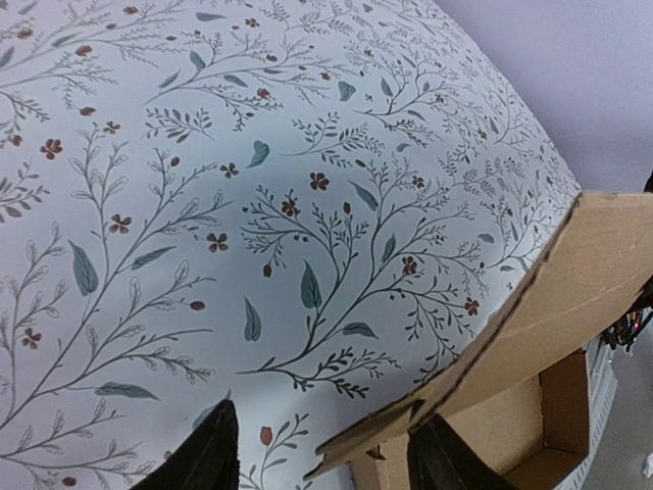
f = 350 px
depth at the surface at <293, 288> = 22.0 cm
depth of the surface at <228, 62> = 27.3 cm
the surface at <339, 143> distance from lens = 28.8 cm
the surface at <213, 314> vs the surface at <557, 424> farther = the surface at <557, 424>
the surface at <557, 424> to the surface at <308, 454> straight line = 22.0 cm
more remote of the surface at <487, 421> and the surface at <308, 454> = the surface at <487, 421>
